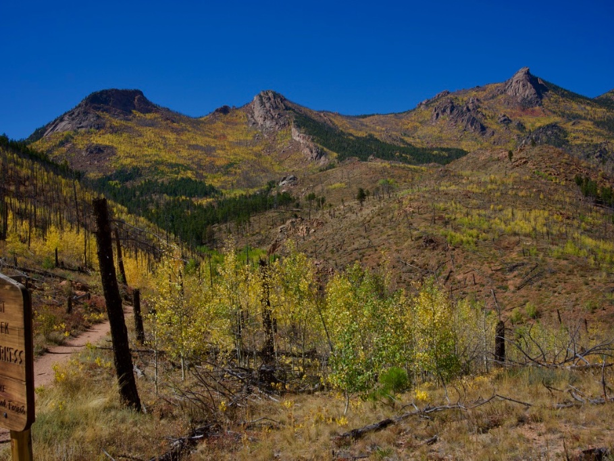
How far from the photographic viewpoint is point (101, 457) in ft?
22.1

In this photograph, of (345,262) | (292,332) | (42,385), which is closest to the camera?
(42,385)

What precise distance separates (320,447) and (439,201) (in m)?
65.3

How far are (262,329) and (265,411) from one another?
11551 mm

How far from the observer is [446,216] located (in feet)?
197

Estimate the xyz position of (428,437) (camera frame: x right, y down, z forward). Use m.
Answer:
(2.62, 4.45, 7.59)

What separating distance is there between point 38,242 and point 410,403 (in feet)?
190

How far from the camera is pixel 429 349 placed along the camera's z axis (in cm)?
1406

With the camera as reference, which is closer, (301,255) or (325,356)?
(325,356)

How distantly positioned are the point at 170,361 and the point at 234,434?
9.71 metres

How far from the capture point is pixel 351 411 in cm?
1040

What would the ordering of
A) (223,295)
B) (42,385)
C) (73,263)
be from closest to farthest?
(42,385), (223,295), (73,263)

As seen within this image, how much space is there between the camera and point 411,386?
50.8 feet

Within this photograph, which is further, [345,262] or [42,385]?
[345,262]

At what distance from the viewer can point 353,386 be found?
10448 millimetres

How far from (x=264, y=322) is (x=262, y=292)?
2156 millimetres

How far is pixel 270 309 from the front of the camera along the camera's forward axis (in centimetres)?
1816

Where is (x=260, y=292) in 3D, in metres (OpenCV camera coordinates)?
(-2.64, 3.51, 19.80)

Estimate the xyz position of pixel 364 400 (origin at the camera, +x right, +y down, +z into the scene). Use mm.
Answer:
(1775, 5266, 10867)

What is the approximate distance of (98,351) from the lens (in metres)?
16.0

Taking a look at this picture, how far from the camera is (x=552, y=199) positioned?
70.0 meters

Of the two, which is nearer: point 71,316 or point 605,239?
point 71,316

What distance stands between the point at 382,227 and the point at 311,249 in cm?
1359
